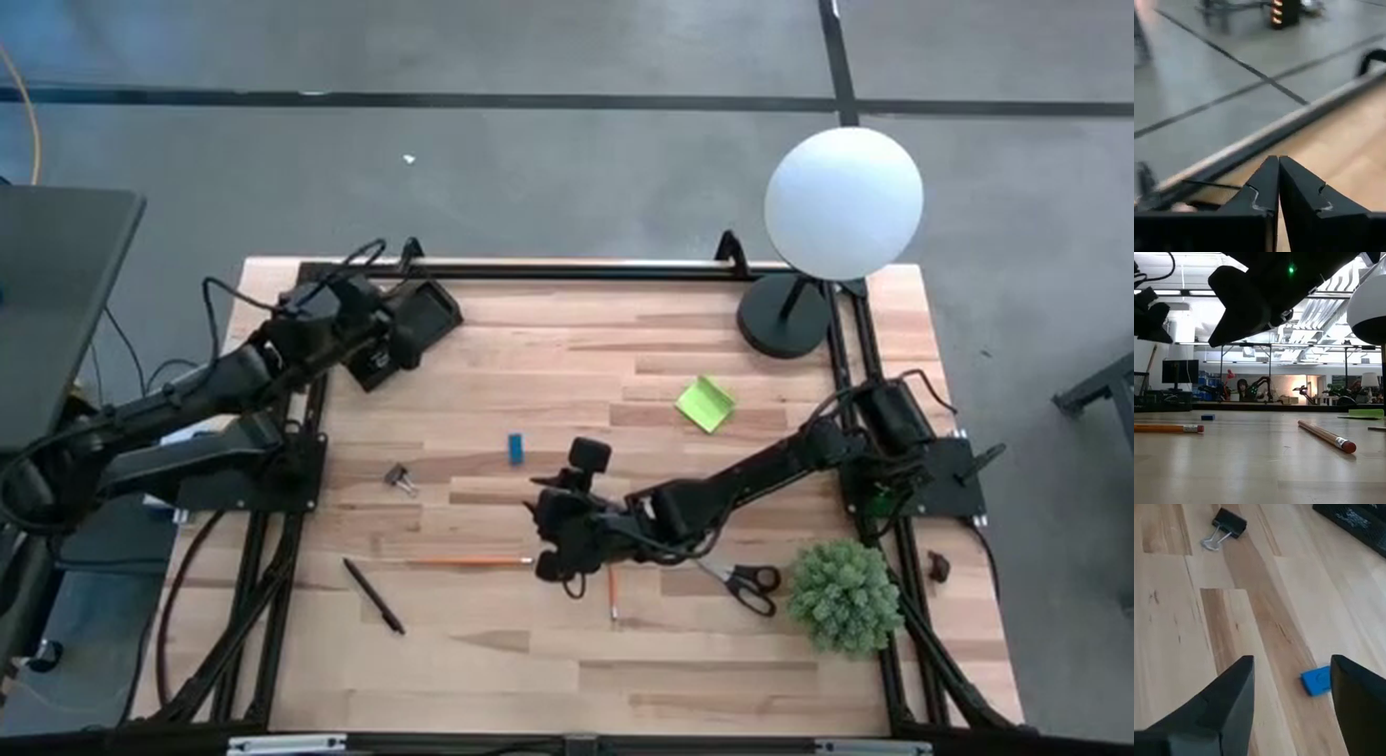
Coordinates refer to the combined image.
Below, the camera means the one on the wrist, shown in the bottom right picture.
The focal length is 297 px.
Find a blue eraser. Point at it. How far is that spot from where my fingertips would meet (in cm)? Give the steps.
Where the fingertips would meet: pixel (1298, 665), depth ≈ 10.9 cm
Blue eraser: pixel (1316, 679), depth ≈ 23.9 cm
Ahead = object depth − fingertip depth = 23.9 − 10.9 = 13.0 cm
Right of the fingertips ≈ 2.7 cm
Down from the fingertips ≈ 3.4 cm
Total distance = √(ahead² + right² + down²) = √(13.0² + 2.7² + 3.4²) = 13.7 cm
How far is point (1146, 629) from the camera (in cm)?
21.7
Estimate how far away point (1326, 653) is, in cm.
26.8
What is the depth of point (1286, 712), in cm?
22.0
